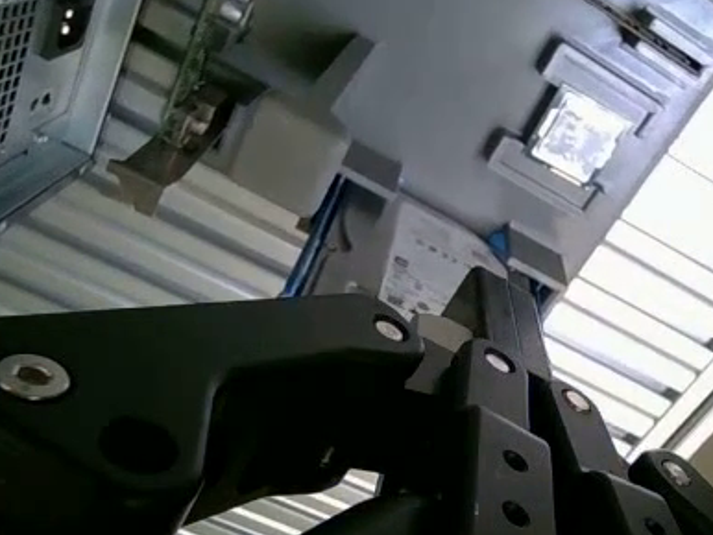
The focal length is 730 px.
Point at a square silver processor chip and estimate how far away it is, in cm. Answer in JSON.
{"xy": [577, 139], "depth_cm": 33.4}
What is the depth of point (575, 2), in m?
0.31
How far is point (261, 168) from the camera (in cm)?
21.4
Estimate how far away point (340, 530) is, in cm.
7.8
